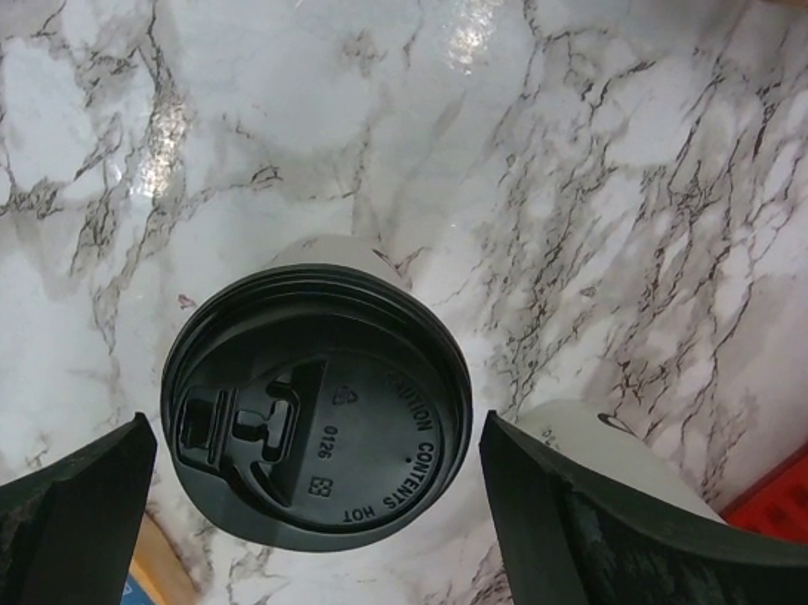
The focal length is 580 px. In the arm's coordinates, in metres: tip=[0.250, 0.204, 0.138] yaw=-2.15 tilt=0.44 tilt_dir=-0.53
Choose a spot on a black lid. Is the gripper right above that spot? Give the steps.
Black lid: pixel (320, 407)
Going straight down, the gripper lands at: (316, 416)
Gap right in the picture ≈ 0.001 m
Gap up in the picture ≈ 0.003 m
Picture right, in the arm's axes = (cos(yaw), sin(yaw)) = (cos(-2.15), sin(-2.15)) = (-0.547, -0.837)
Picture up, in the arm's axes = (-sin(yaw), cos(yaw)) = (0.837, -0.547)
Move = gap right × picture right + gap up × picture up = 0.001 × (-0.547, -0.837) + 0.003 × (0.837, -0.547) = (0.002, -0.002) m
Target = tip + move = (0.250, 0.204) + (0.002, -0.002) = (0.252, 0.202) m
Length of the move = √(0.002² + (-0.002)²) = 0.003 m
Lined up (within 0.02 m)? 0.003 < 0.02, so yes
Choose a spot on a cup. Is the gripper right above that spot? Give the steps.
Cup: pixel (589, 435)
Going straight down, the gripper lands at: (316, 416)
Gap right in the picture ≈ 0.111 m
Gap up in the picture ≈ -0.054 m
Picture right, in the arm's axes = (cos(yaw), sin(yaw)) = (cos(-2.15), sin(-2.15)) = (-0.547, -0.837)
Picture up, in the arm's axes = (-sin(yaw), cos(yaw)) = (0.837, -0.547)
Move = gap right × picture right + gap up × picture up = 0.111 × (-0.547, -0.837) + (-0.054) × (0.837, -0.547) = (-0.106, -0.063) m
Target = tip + move = (0.250, 0.204) + (-0.106, -0.063) = (0.144, 0.141) m
Length of the move = √((-0.106)² + (-0.063)²) = 0.123 m
Lined up (within 0.02 m)? 0.123 ≥ 0.02, so no
